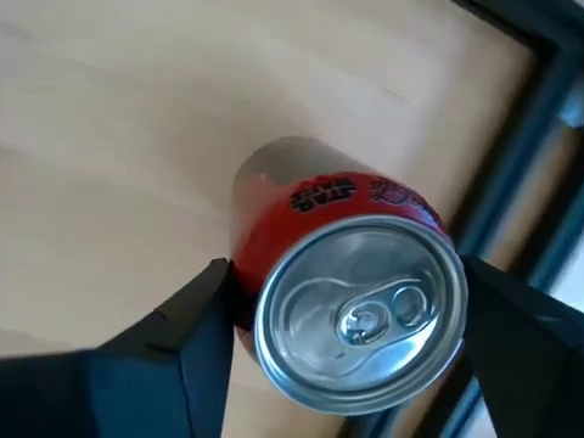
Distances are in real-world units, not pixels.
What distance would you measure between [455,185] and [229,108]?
0.13 m

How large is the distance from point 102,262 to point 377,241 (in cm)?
17.1

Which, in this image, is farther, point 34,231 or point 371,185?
point 34,231

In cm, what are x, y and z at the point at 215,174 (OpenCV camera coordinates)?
(-3.9, -2.3, 20.5)

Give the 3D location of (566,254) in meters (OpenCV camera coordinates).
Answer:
(0.164, 0.021, 0.229)

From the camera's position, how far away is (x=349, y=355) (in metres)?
0.09

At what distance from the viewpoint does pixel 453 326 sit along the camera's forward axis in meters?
0.10

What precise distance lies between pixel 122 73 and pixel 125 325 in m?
0.13

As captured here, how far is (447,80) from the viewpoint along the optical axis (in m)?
0.21

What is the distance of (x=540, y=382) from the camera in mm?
67

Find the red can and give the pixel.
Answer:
[346, 292]

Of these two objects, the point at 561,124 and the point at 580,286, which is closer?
the point at 561,124

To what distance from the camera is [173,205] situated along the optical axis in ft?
0.68

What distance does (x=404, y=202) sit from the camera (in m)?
0.09

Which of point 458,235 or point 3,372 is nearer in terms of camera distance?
point 3,372

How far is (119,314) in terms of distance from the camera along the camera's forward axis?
0.22m

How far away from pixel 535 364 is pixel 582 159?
205 mm

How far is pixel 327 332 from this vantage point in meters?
0.09
